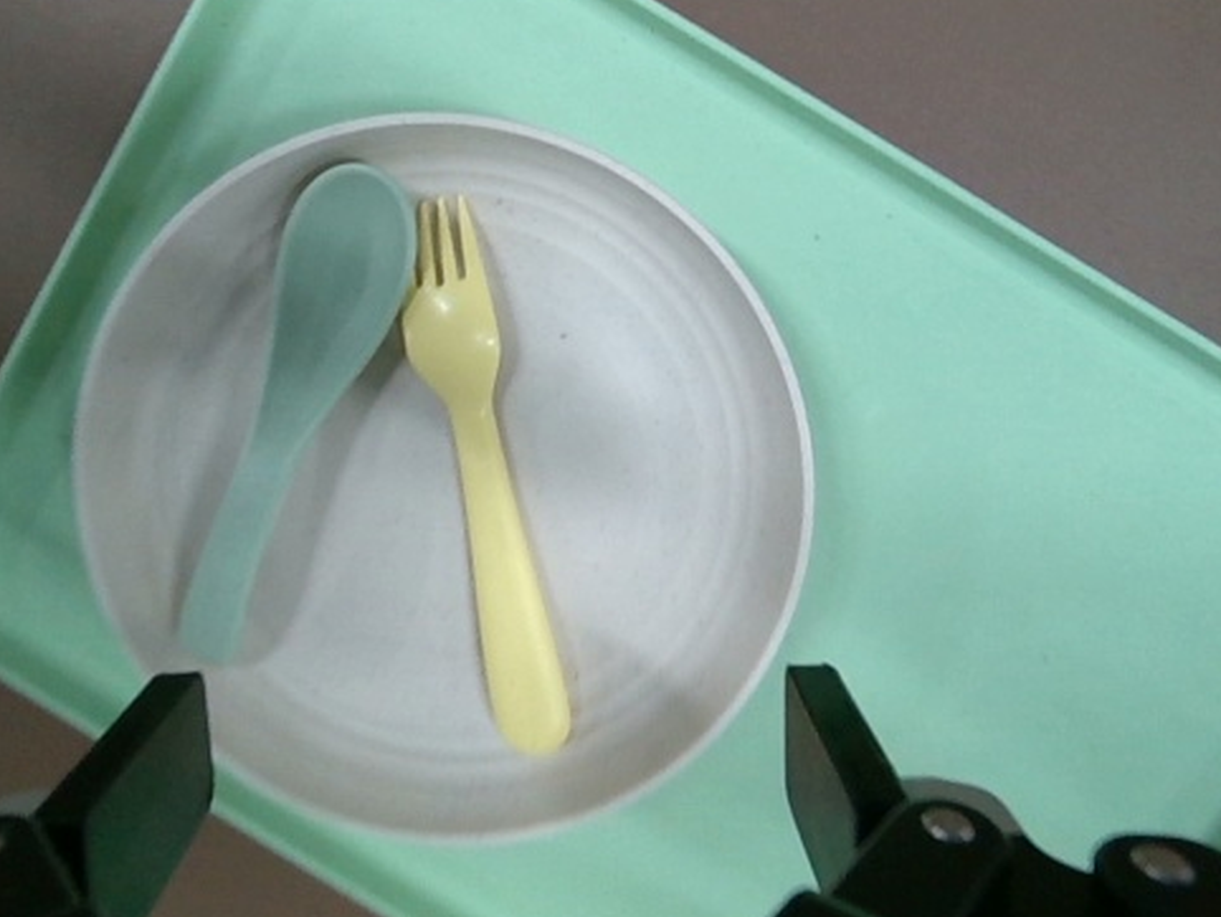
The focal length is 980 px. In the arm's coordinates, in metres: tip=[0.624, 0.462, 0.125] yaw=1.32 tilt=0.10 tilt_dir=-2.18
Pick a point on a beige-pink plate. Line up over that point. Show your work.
Beige-pink plate: at (657, 480)
Spot straight below the gripper: (559, 506)
Error right in the picture ~ 0.028 m
Error up in the picture ~ 0.008 m
Picture right, in the arm's axes = (cos(yaw), sin(yaw)) = (cos(1.32), sin(1.32)) = (0.248, 0.969)
Picture up, in the arm's axes = (-sin(yaw), cos(yaw)) = (-0.969, 0.248)
Move = error right * picture right + error up * picture up = 0.028 * (0.248, 0.969) + 0.008 * (-0.969, 0.248) = (-0.001, 0.029) m
Target = tip + move = (0.624, 0.462) + (-0.001, 0.029) = (0.623, 0.491) m
Distance to move = sqrt((-0.001)**2 + 0.029**2) = 0.029 m
Lined up to begin with (within 0.02 m)? 0.029 >= 0.02, so no
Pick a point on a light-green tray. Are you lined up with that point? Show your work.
Light-green tray: at (1014, 480)
Spot straight below the gripper: (559, 506)
Error right in the picture ~ 0.127 m
Error up in the picture ~ 0.009 m
Picture right, in the arm's axes = (cos(yaw), sin(yaw)) = (cos(1.32), sin(1.32)) = (0.248, 0.969)
Picture up, in the arm's axes = (-sin(yaw), cos(yaw)) = (-0.969, 0.248)
Move = error right * picture right + error up * picture up = 0.127 * (0.248, 0.969) + 0.009 * (-0.969, 0.248) = (0.023, 0.125) m
Target = tip + move = (0.624, 0.462) + (0.023, 0.125) = (0.647, 0.587) m
Distance to move = sqrt(0.023**2 + 0.125**2) = 0.127 m
Lined up (within 0.02 m)? 0.127 >= 0.02, so no
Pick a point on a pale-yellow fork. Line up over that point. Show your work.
Pale-yellow fork: at (480, 480)
Spot straight below the gripper: (559, 506)
Error right in the picture ~ -0.021 m
Error up in the picture ~ 0.010 m
Picture right, in the arm's axes = (cos(yaw), sin(yaw)) = (cos(1.32), sin(1.32)) = (0.248, 0.969)
Picture up, in the arm's axes = (-sin(yaw), cos(yaw)) = (-0.969, 0.248)
Move = error right * picture right + error up * picture up = -0.021 * (0.248, 0.969) + 0.010 * (-0.969, 0.248) = (-0.015, -0.018) m
Target = tip + move = (0.624, 0.462) + (-0.015, -0.018) = (0.609, 0.444) m
Distance to move = sqrt((-0.015)**2 + (-0.018)**2) = 0.023 m
Lined up to begin with (within 0.02 m)? 0.023 >= 0.02, so no
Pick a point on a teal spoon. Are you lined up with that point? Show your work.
Teal spoon: at (292, 378)
Spot straight below the gripper: (559, 506)
Error right in the picture ~ -0.069 m
Error up in the picture ~ 0.040 m
Picture right, in the arm's axes = (cos(yaw), sin(yaw)) = (cos(1.32), sin(1.32)) = (0.248, 0.969)
Picture up, in the arm's axes = (-sin(yaw), cos(yaw)) = (-0.969, 0.248)
Move = error right * picture right + error up * picture up = -0.069 * (0.248, 0.969) + 0.040 * (-0.969, 0.248) = (-0.056, -0.057) m
Target = tip + move = (0.624, 0.462) + (-0.056, -0.057) = (0.568, 0.405) m
Distance to move = sqrt((-0.056)**2 + (-0.057)**2) = 0.080 m
Lined up (within 0.02 m)? 0.080 >= 0.02, so no
